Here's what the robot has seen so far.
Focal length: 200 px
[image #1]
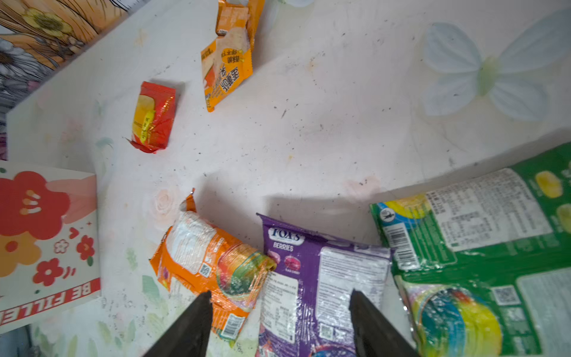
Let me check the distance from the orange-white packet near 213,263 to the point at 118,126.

31.2 cm

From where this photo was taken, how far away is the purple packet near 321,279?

18.6 cm

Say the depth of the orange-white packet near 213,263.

21.8 cm

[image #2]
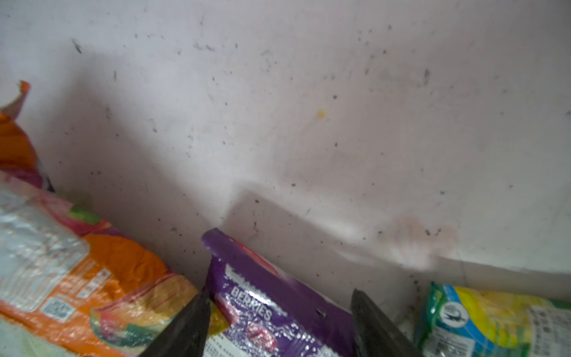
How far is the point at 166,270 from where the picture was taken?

10.5 cm

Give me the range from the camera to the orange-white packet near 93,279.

8.6 cm

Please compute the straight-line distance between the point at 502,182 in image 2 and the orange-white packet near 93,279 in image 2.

19.1 cm

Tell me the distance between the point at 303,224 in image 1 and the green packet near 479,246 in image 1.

14.5 cm

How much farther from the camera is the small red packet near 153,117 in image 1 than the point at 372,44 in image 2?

19.7 cm

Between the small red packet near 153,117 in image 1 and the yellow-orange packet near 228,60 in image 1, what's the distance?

14.0 cm

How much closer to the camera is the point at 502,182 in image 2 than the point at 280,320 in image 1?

10.9 cm

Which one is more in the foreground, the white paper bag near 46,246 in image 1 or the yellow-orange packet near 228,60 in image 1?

the yellow-orange packet

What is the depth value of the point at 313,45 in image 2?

8.8 cm

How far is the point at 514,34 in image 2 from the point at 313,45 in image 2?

7.8 cm

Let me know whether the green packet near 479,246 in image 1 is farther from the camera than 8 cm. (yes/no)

yes

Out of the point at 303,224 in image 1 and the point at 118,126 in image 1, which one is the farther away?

the point at 118,126 in image 1

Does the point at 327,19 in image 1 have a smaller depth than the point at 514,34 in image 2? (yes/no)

no

